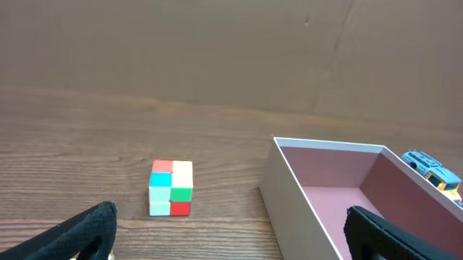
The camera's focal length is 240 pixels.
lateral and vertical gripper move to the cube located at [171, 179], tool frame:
Left: 0.073 m; down: 0.102 m.
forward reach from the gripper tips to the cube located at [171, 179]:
0.154 m.
